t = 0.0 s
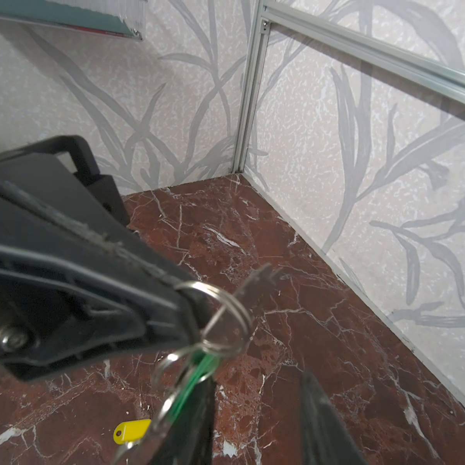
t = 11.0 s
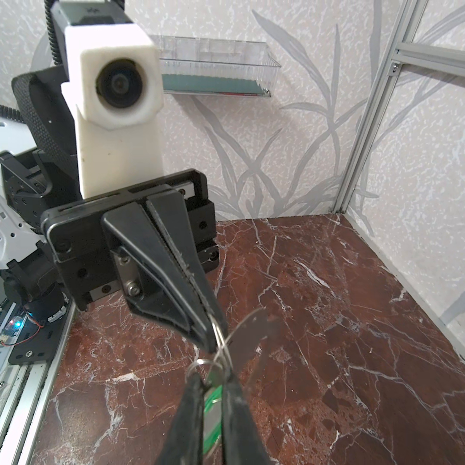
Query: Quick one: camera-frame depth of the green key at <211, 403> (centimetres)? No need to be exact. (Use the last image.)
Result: 8 centimeters
